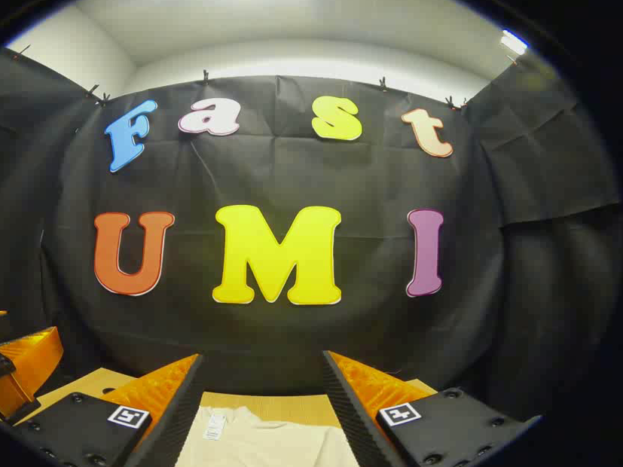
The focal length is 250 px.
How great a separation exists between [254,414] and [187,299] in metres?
0.41

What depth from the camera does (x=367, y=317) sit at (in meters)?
0.65

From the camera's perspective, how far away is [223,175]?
0.69 m

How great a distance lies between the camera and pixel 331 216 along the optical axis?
695mm

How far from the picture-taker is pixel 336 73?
2.927ft

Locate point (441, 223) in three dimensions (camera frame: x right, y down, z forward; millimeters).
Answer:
(446, -45, 743)

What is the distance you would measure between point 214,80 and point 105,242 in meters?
0.85

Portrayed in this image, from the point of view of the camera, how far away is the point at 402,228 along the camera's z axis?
2.360ft

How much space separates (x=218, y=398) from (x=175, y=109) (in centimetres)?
113.8

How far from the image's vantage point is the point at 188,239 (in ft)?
2.08

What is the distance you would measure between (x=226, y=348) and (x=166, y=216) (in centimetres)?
48.4

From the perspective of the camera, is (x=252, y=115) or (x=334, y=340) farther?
(x=252, y=115)

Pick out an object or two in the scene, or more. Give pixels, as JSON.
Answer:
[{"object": "garment", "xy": [263, 460]}]

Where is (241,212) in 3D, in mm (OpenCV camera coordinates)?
(-197, -71, 666)

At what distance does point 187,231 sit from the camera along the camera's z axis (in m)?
0.64

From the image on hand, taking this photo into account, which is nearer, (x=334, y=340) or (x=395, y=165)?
(x=334, y=340)

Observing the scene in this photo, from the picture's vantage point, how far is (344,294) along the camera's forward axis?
654 mm
